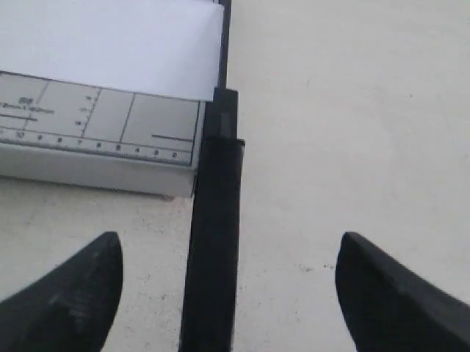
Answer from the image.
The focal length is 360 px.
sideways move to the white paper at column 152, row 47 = left: 54 millimeters
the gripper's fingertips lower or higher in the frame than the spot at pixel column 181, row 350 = higher
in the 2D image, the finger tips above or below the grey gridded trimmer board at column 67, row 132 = below
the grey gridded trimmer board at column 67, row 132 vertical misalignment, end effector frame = up: 17 millimeters
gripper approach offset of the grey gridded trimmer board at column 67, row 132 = 91 millimeters
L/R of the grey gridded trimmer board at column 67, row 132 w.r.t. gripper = left
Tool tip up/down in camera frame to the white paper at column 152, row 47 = up
